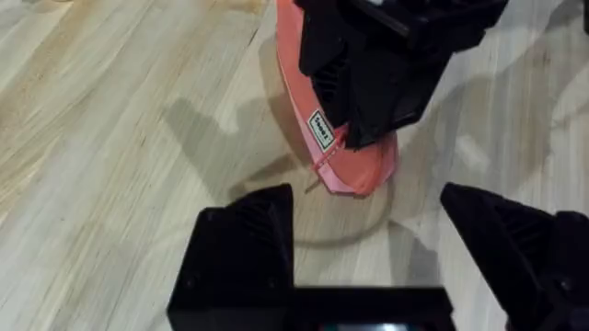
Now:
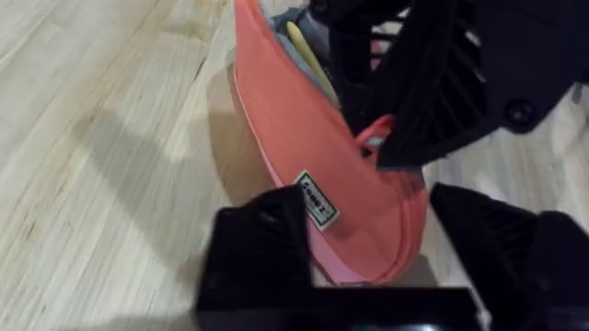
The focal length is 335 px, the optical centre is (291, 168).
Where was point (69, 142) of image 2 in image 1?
[165, 88]
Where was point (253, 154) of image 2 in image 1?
[285, 101]
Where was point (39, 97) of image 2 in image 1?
[148, 58]
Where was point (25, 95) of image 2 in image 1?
[140, 57]
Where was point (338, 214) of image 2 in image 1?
[331, 139]
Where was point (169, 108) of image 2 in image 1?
[229, 66]
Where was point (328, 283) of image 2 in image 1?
[327, 193]
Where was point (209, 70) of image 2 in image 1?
[260, 38]
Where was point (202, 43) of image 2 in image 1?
[256, 17]
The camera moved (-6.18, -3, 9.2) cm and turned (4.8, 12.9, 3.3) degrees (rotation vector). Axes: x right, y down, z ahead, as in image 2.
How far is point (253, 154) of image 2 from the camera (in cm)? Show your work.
Match in image 1: (285, 101)
Lens distortion: small
With the camera's turn undone = (285, 101) rotated by (-4.8, -12.9, -3.3) degrees = (205, 131)
Disparity in x = 205 − 253 = -48 px
Pixels from centre = 205 − 291 = -86 px
Depth = (focal length × move right − pixels from centre × move ahead) ÷ disparity = (335 × (-6.18) − (-86) × 9.2) ÷ (-48) = (-2070.3 − (-791.2)) ÷ (-48) = -1279.1 ÷ (-48) = 26.6 cm
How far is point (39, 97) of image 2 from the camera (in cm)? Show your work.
Match in image 1: (148, 58)
Lens distortion: small
With the camera's turn undone = (148, 58) rotated by (-4.8, -12.9, -3.3) degrees = (46, 87)
Disparity in y = 87 − 97 = -10 px
Pixels from centre = 87 − 168 = -81 px
Depth = (focal length × move down − pixels from centre × move ahead) ÷ disparity = (335 × (-3) − (-81) × 9.2) ÷ (-10) = (-1005 − (-745.2)) ÷ (-10) = -259.8 ÷ (-10) = 26.0 cm
